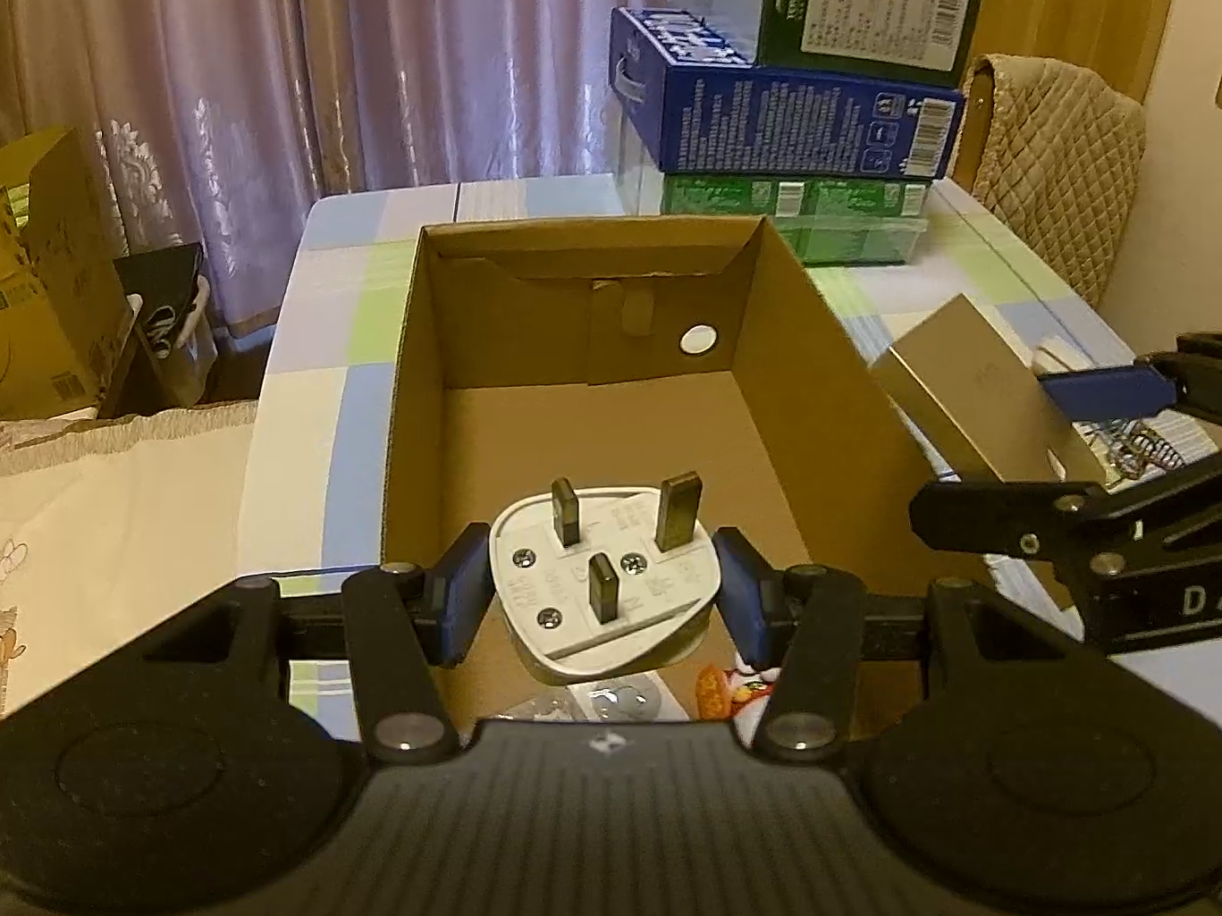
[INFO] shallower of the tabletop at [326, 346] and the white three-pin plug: The white three-pin plug.
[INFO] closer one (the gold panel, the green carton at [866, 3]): The gold panel.
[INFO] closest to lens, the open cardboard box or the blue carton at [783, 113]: The open cardboard box.
